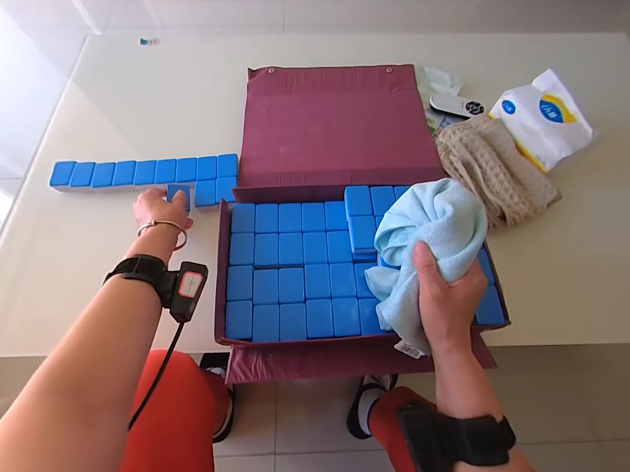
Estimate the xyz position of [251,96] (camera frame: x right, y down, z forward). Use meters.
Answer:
(-0.135, -0.297, 0.586)

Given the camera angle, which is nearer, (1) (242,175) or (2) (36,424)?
(2) (36,424)

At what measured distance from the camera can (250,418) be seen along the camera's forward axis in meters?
0.71

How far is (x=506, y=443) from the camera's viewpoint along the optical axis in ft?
0.82

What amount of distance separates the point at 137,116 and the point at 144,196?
0.40 m

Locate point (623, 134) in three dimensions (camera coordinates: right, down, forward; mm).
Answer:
(817, -270, 731)

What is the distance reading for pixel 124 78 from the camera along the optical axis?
647 millimetres

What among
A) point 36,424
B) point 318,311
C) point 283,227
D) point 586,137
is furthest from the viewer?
point 586,137

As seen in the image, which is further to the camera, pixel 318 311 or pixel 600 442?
pixel 600 442

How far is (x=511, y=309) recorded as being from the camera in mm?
719

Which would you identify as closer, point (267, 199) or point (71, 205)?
point (267, 199)

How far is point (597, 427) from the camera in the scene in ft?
2.61

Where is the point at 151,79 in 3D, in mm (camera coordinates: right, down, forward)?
(-403, -388, 681)

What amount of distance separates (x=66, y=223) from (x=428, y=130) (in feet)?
3.34

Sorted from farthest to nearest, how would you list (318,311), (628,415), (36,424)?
(628,415)
(318,311)
(36,424)

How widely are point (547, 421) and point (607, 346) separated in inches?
21.95

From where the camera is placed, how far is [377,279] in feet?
1.17

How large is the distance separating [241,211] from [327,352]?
0.810 feet

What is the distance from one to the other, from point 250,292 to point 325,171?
254 mm

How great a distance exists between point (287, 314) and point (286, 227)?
0.13 m

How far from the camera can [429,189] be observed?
0.31 m

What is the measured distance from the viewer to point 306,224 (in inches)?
16.74

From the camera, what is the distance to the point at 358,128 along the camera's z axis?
1.803ft
